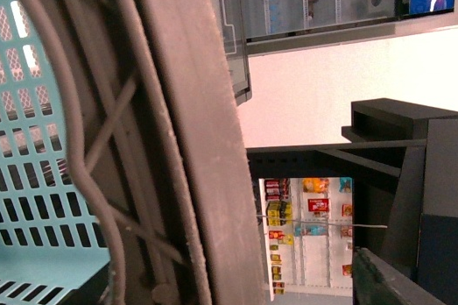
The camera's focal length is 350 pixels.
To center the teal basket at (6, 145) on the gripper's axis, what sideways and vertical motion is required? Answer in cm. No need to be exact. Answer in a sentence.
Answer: Go 18 cm left and 4 cm down.
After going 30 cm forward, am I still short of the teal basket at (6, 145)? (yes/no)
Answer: no
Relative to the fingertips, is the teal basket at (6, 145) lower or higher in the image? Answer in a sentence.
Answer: The teal basket at (6, 145) is higher in the image.
